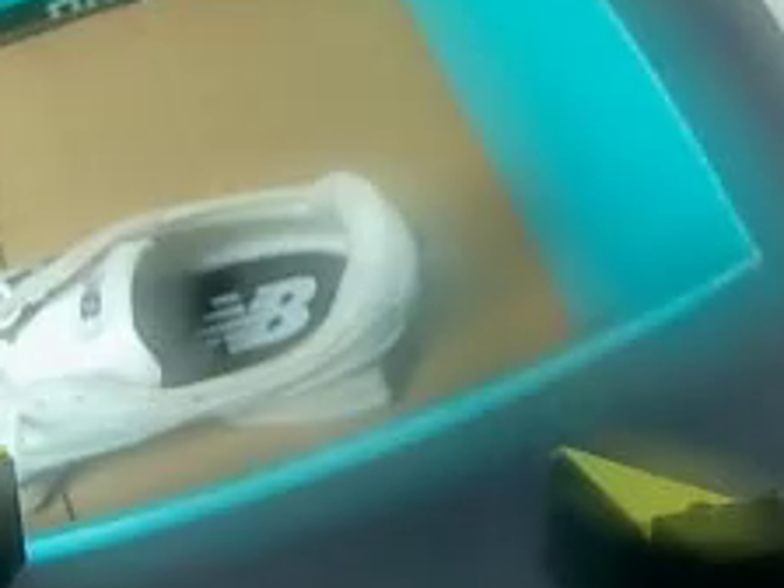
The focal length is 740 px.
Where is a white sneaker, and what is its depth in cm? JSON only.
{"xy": [250, 309], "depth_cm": 29.4}
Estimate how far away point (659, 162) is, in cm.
23.2
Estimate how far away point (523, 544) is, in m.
0.305
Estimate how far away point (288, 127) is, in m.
0.384
